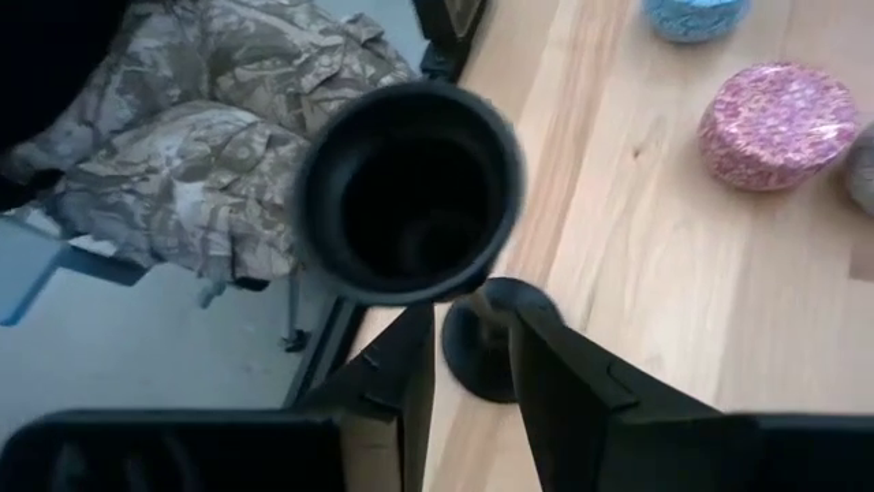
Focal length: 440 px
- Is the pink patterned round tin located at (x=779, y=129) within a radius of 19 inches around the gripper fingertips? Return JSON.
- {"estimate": true}
